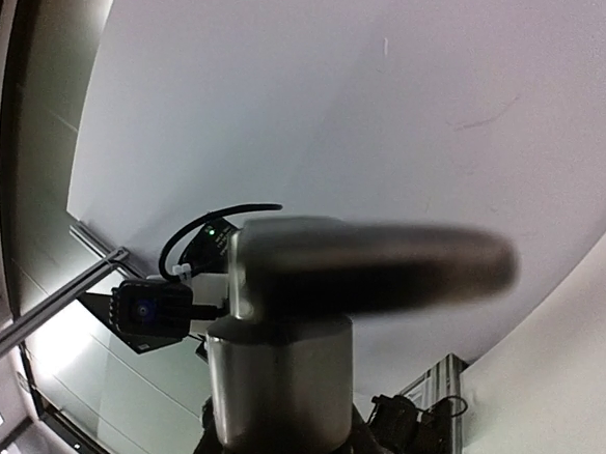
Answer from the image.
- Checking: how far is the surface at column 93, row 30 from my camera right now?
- 93.2 centimeters
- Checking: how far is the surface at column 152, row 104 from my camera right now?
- 60.3 centimeters
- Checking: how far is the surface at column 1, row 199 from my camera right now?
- 142.1 centimeters
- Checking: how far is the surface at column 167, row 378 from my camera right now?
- 158.1 centimeters
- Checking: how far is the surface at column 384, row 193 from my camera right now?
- 55.2 centimeters
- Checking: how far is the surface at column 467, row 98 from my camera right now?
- 45.6 centimeters
